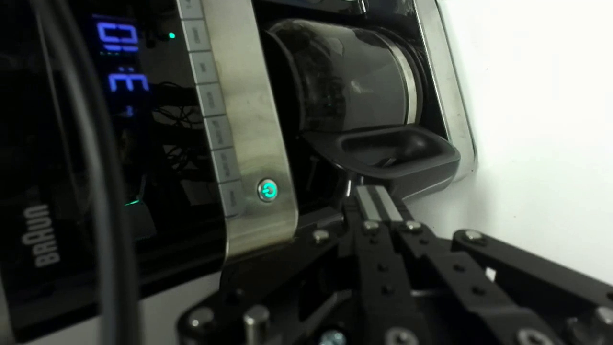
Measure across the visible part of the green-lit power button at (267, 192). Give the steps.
Real span ≈ 1.2 cm
Opposite edges: (267, 178), (267, 202)
Apparent span = 202 − 178 = 24 px
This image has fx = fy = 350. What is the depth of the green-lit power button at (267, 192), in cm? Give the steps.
Distance = focal length × real span / apparent span = 350 × 1.2 / 24 = 17.5 cm
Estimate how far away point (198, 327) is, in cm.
8.0
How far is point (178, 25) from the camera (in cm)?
16.7
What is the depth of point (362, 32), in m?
0.30
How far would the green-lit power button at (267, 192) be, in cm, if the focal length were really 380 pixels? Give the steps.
Distance = focal length × real span / apparent span = 380 × 1.2 / 24 = 19.0 cm
